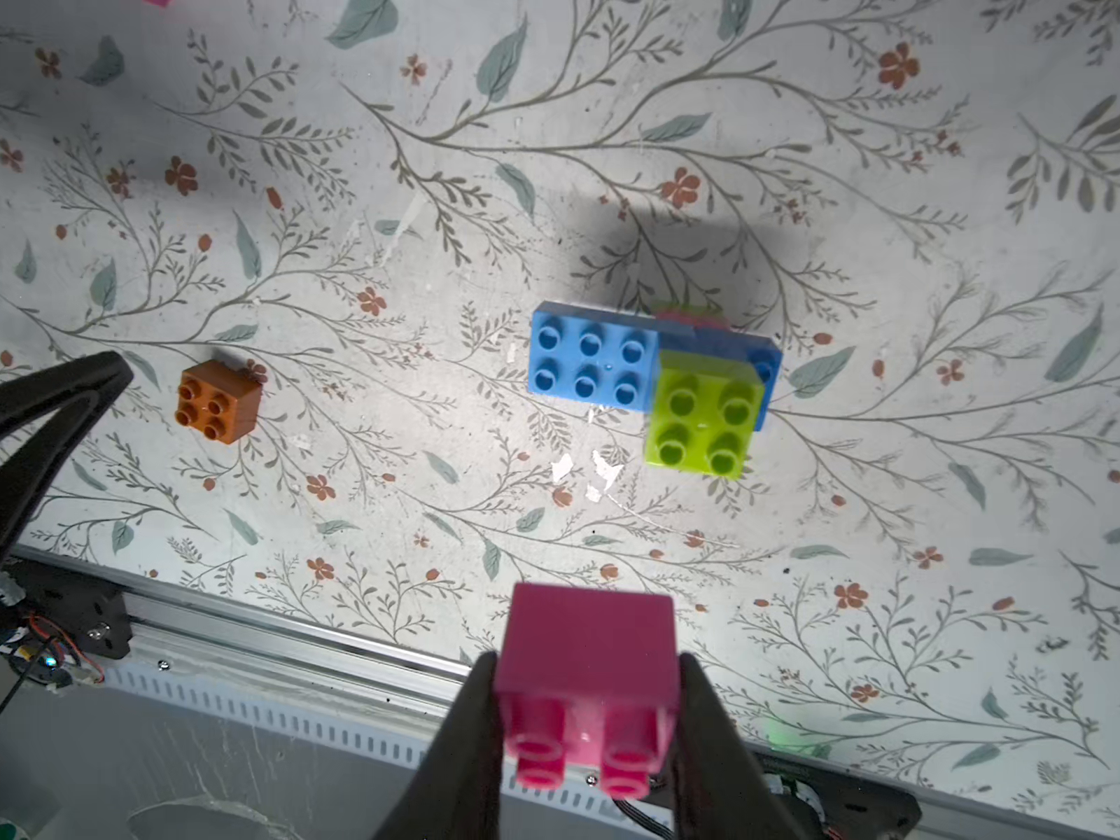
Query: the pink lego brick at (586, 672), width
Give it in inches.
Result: 1.3
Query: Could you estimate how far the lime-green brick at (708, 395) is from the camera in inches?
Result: 5.6
